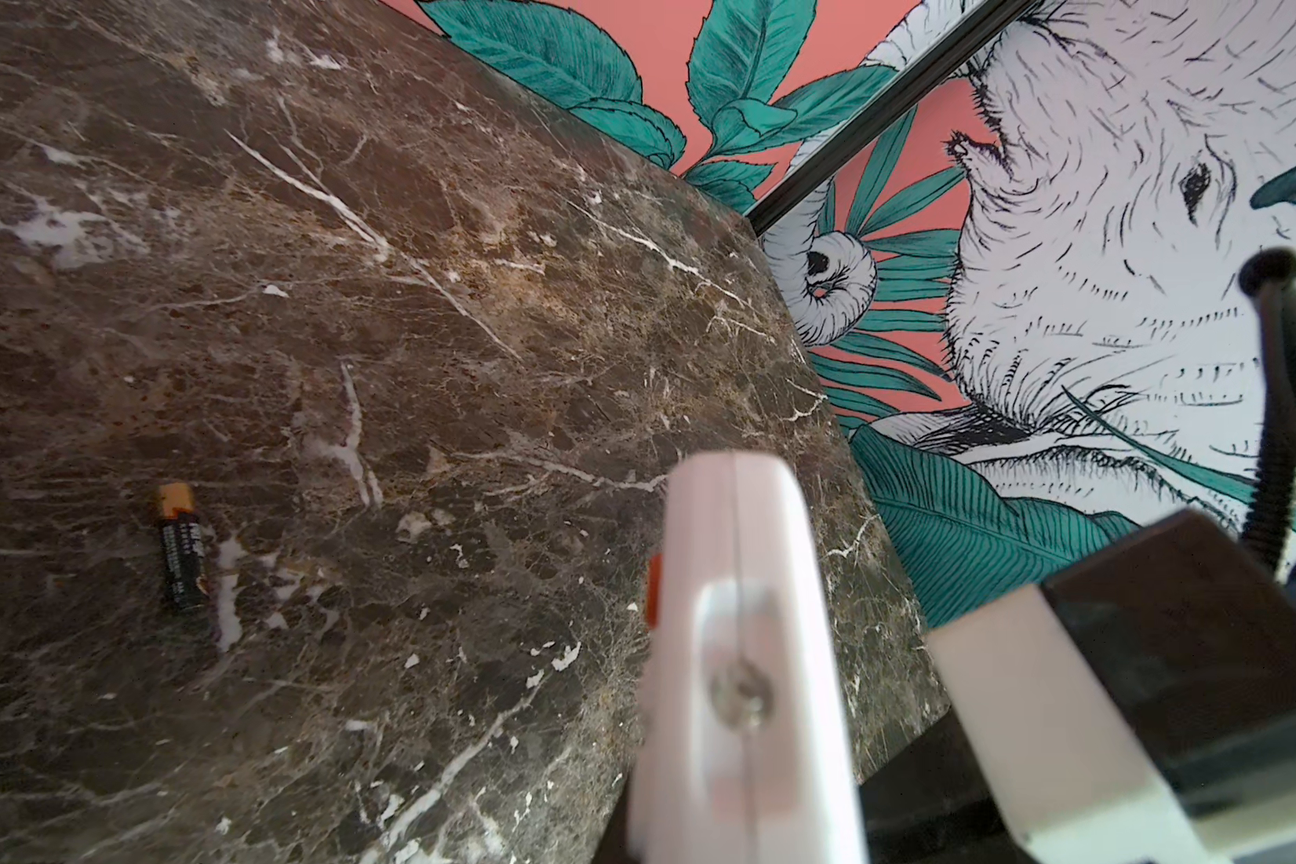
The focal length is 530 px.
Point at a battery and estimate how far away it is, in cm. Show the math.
Position in the image: (177, 504)
Opposite edges: (174, 483), (190, 609)
Apparent size = sqrt((190 - 174)**2 + (609 - 483)**2) = 127 px
Actual size ~ 4.3 cm
Depth = focal length * actual size / apparent size = 530 * 4.3 / 127 = 17.9 cm
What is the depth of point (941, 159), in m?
0.751
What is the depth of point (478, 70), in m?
0.449
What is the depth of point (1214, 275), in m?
0.598
